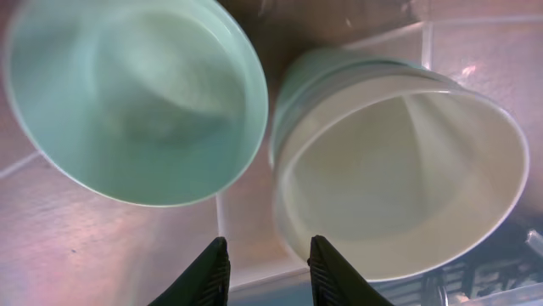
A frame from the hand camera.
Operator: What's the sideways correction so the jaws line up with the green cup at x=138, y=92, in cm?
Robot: 9.0 cm left
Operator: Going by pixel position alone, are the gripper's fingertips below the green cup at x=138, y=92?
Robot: yes
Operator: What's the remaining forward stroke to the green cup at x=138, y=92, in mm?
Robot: 114 mm
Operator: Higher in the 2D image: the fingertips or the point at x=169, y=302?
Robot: the fingertips
